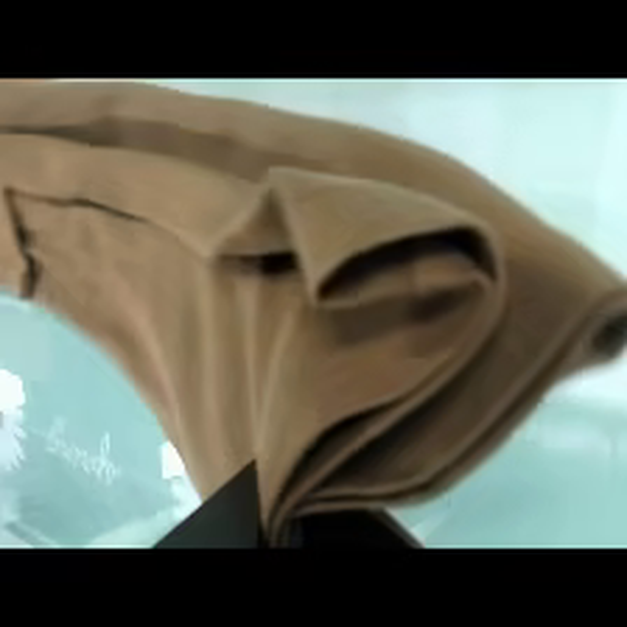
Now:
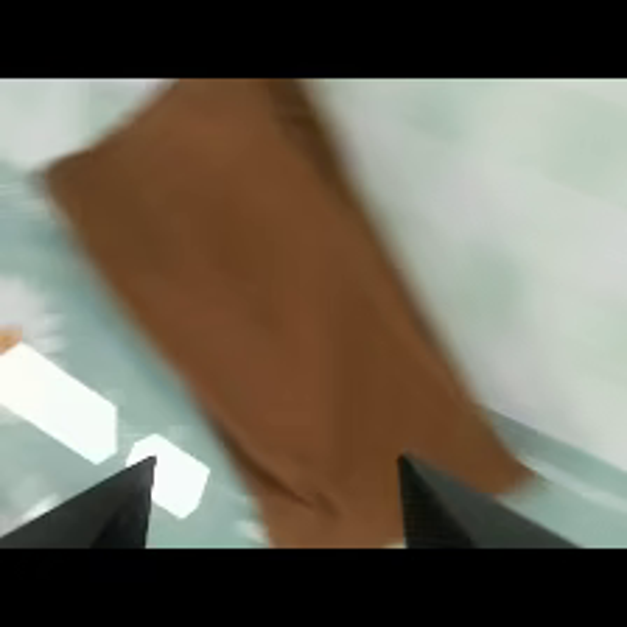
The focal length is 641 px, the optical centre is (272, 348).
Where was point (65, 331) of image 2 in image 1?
[19, 374]
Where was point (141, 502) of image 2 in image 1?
on the gripper
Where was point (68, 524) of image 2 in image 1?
on the gripper
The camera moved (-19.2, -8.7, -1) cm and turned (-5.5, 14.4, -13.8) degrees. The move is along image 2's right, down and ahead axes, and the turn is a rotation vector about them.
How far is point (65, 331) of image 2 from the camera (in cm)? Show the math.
Match in image 1: (19, 374)
Lens distortion: small
With the camera's turn undone = (19, 374) rotated by (5.5, -14.4, 13.8) degrees = (-184, 220)
Disparity in x = -184 − 65 = -249 px
Pixels from centre = -184 − 272 = -456 px
Depth = (focal length × move right − pixels from centre × move ahead) / disparity = (641 × (-19.2) − (-456) × (-1)) / (-249) = (-12307.2 − 456) / (-249) = -12763.2 / (-249) = 51.3 cm
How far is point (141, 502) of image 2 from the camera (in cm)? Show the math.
Match in image 1: it moves with the camera, so can't triangulate
Estimated depth ≈ 17.6 cm
